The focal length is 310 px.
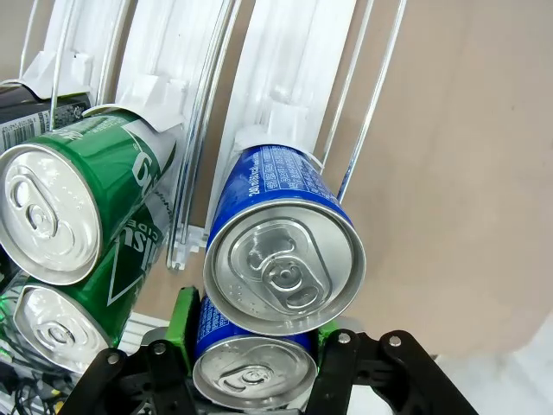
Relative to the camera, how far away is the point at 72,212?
8.1 centimetres

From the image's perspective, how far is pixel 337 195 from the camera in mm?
239

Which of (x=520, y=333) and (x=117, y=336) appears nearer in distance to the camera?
(x=117, y=336)

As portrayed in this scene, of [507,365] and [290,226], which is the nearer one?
[290,226]

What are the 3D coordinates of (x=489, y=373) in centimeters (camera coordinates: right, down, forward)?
(109.5, 82.1, 120.3)

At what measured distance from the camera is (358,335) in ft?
0.334

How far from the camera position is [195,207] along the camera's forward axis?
229mm

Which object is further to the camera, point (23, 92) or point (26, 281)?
point (23, 92)

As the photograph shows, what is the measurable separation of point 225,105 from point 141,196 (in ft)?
0.338

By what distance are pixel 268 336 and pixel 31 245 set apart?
0.088m

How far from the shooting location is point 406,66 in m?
0.202

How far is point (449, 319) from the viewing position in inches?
12.52

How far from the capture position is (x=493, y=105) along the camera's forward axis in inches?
8.56

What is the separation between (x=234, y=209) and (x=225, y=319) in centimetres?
4.3

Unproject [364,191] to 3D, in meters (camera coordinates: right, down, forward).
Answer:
(0.069, -0.019, 0.241)

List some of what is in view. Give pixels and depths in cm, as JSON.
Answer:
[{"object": "blue can", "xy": [251, 377], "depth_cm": 10.5}]

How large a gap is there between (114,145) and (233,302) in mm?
71

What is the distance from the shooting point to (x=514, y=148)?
0.235 meters
